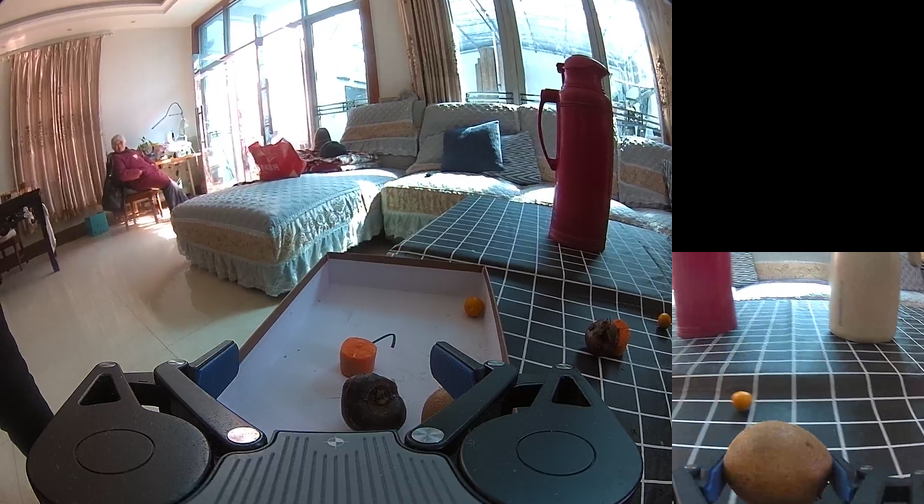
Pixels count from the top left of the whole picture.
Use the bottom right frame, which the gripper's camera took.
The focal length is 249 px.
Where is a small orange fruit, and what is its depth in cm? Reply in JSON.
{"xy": [741, 400], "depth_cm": 26.5}
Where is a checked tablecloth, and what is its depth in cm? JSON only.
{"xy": [885, 404], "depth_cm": 27.0}
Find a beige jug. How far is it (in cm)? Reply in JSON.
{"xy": [865, 271], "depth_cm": 33.2}
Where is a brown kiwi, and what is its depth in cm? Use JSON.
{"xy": [778, 466], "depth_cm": 10.1}
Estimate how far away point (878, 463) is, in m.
0.200
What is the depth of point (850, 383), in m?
0.291
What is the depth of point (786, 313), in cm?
57.0
